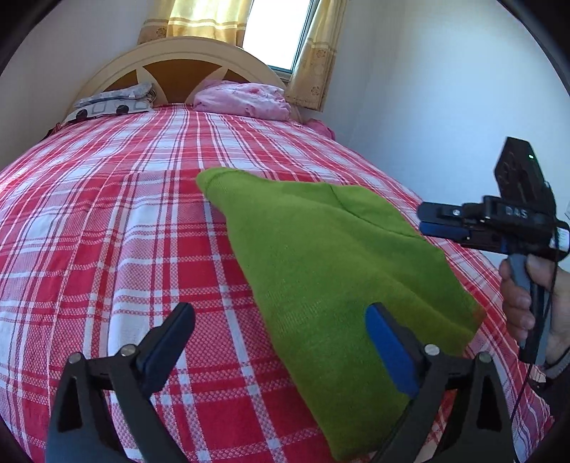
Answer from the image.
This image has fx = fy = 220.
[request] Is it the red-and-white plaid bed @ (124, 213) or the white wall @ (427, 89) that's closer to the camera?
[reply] The red-and-white plaid bed
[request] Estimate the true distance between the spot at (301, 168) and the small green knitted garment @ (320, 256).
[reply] 34.7 cm
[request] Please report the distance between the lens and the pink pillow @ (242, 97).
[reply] 102.6 cm
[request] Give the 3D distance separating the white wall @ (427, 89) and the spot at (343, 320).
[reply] 188.0 cm
